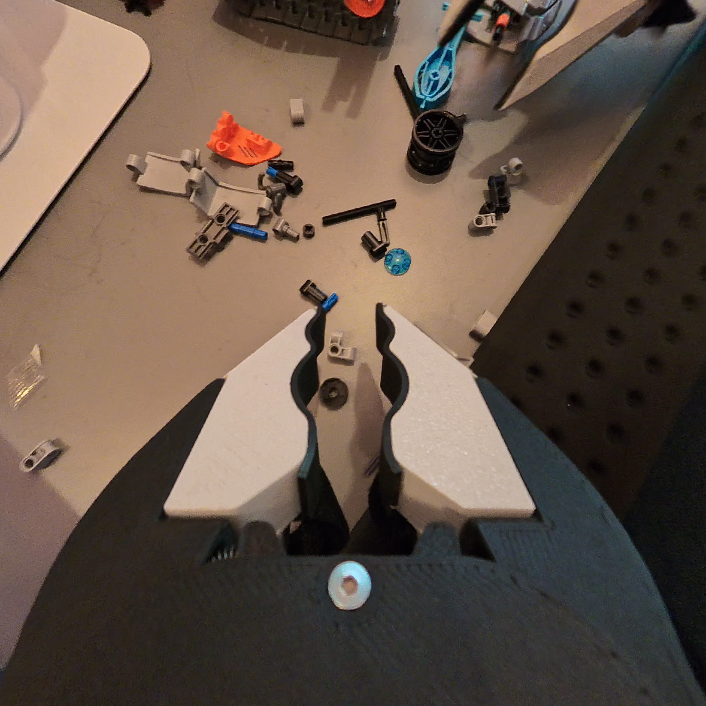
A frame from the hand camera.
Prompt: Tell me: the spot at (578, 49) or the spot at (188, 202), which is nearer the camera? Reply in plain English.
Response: Of the spot at (578, 49) and the spot at (188, 202), nearest the camera position is the spot at (578, 49).

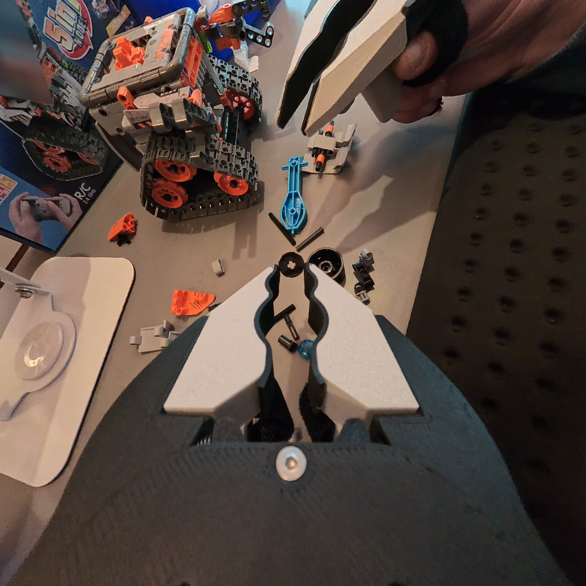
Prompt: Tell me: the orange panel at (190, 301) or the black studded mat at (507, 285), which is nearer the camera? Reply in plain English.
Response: Of the orange panel at (190, 301) and the black studded mat at (507, 285), nearest the camera position is the black studded mat.

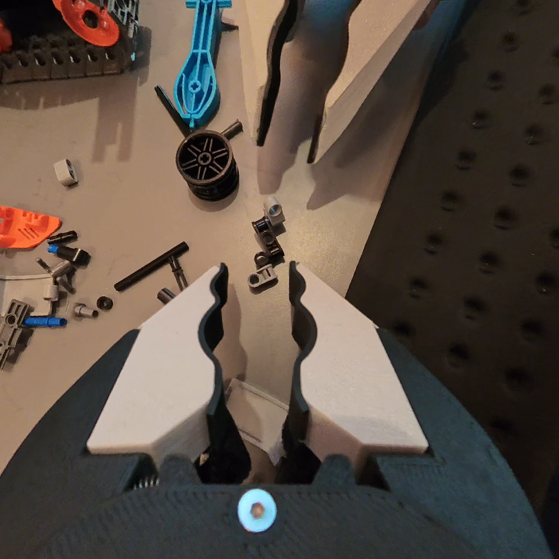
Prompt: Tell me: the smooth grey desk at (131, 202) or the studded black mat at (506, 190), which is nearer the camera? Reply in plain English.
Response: Of the smooth grey desk at (131, 202) and the studded black mat at (506, 190), nearest the camera position is the studded black mat.

